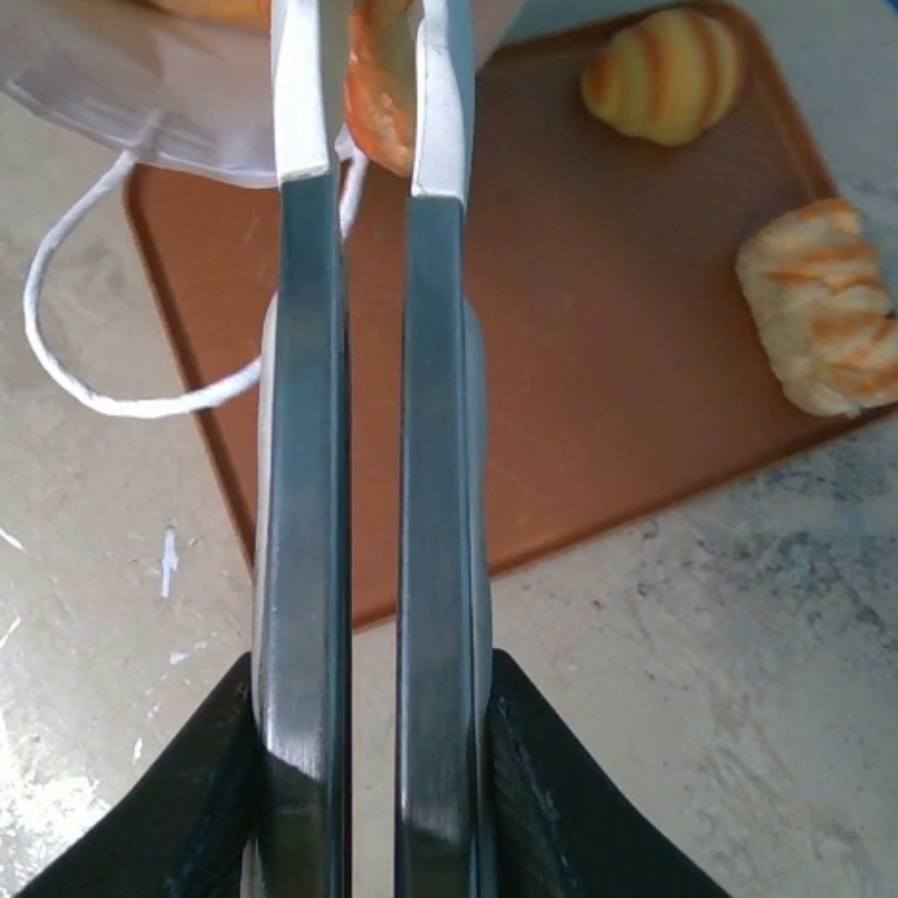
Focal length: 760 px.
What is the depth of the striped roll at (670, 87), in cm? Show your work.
True size ≈ 6.9 cm
Edges: (628, 26), (702, 132)
Apparent size = √((702 − 628)² + (132 − 26)²) = 129 px
Depth = focal length × true size / apparent size = 760 × 6.9 / 129 = 40.7 cm
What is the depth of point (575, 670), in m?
0.38
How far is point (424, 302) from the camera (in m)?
0.09
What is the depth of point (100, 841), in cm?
5.7
